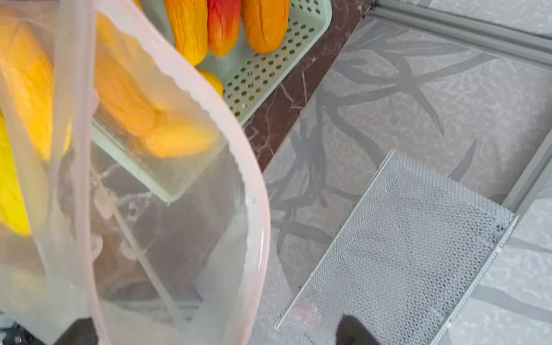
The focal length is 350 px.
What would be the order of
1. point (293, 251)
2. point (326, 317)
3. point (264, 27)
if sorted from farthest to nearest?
1. point (293, 251)
2. point (326, 317)
3. point (264, 27)

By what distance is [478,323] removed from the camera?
625 mm

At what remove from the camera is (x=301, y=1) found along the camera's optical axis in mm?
506

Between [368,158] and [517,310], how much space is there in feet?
1.005

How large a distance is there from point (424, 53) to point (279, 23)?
0.405 meters

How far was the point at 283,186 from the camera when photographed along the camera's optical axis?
803 millimetres

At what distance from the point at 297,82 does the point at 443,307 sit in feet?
1.365

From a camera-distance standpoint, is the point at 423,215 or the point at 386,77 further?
the point at 386,77

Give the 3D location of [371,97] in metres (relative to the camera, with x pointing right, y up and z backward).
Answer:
(0.194, 0.151, -0.773)

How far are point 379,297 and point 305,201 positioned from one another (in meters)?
0.212

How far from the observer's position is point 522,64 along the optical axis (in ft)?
2.230

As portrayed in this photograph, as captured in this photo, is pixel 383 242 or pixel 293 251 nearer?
pixel 383 242

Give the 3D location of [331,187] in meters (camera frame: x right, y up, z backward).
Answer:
(0.107, -0.025, -0.763)

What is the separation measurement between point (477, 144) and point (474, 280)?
8.67 inches

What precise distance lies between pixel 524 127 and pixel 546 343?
305 mm

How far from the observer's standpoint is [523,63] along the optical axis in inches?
26.71

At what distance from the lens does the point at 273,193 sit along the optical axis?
31.78 inches

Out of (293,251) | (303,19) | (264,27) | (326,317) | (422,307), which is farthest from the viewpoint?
(293,251)

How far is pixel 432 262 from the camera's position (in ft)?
2.094

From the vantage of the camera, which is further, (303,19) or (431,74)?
(431,74)

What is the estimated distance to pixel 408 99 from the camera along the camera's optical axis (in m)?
0.743

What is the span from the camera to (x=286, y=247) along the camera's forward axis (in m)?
0.770

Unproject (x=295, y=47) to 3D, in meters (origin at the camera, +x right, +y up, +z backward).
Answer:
(0.026, 0.170, -0.505)
